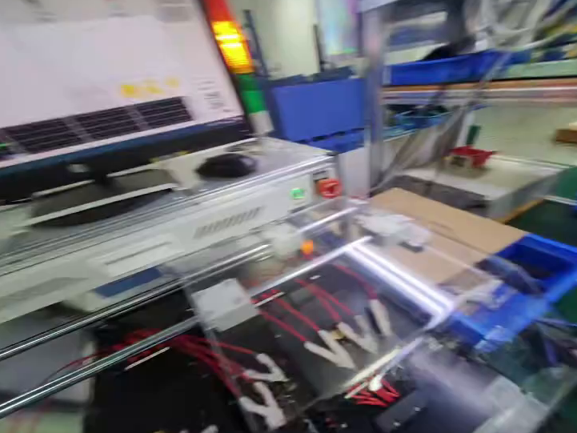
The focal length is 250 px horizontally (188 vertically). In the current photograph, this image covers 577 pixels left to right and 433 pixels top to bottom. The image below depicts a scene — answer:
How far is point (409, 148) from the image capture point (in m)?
1.042

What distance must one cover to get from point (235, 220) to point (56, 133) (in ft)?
0.785

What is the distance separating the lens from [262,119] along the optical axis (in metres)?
0.491

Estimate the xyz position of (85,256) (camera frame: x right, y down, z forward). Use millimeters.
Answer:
(-231, 64, 311)

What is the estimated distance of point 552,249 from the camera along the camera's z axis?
473 mm

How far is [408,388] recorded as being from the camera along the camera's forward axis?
340 millimetres

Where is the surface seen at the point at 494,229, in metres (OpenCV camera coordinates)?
(0.539, 0.045, 0.602)

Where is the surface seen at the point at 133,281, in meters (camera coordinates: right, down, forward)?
(-0.194, 0.110, 0.326)

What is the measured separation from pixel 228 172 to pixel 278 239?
15.6 centimetres

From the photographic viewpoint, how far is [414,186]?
943 millimetres

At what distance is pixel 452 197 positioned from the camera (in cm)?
82.5

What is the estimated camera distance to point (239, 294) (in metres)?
0.273

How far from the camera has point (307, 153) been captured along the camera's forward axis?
449 mm

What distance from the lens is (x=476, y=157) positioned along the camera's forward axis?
93.1 centimetres

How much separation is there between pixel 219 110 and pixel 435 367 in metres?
0.658
